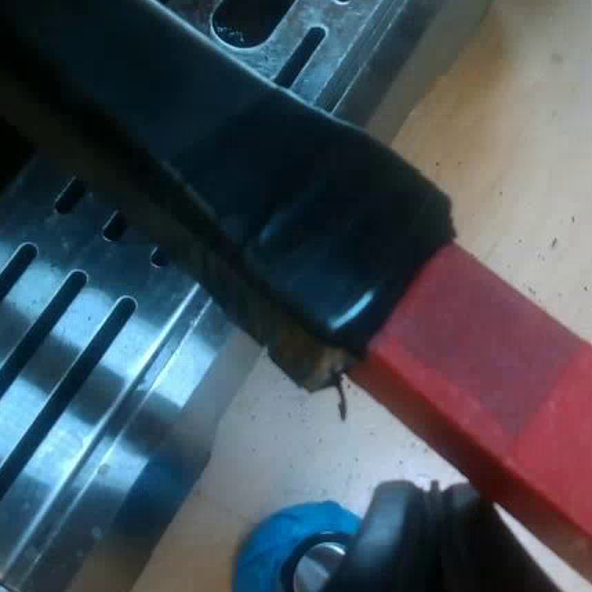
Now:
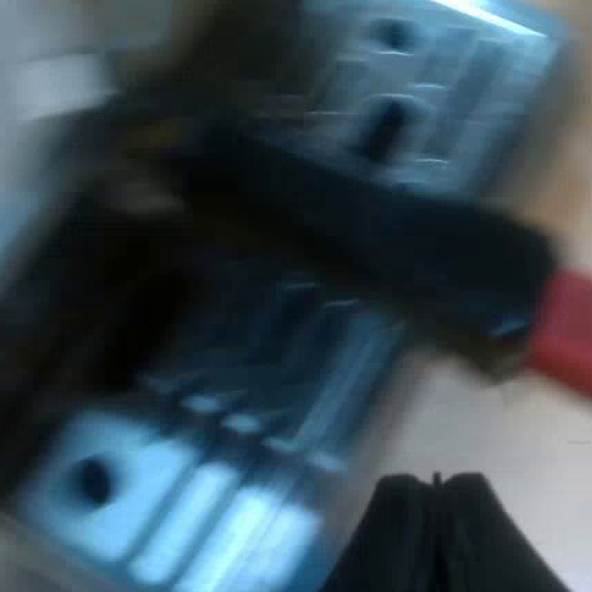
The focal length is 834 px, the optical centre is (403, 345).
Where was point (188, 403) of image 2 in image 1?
[8, 304]
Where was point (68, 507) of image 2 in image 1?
out of view
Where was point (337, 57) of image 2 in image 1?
out of view
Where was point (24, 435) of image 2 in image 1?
out of view
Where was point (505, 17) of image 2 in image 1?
out of view
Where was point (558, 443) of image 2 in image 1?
hidden
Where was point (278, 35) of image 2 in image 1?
out of view
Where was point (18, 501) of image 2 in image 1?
out of view
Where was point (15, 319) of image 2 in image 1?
out of view
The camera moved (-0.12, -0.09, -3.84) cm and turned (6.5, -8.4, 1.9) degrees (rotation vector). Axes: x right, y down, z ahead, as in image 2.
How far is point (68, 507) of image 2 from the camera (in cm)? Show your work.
Match in image 1: out of view, so can't triangulate
Depth by eye ≈ 27.5 cm
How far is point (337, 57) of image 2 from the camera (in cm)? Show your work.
Match in image 1: out of view, so can't triangulate
Depth by eye ≈ 34.9 cm
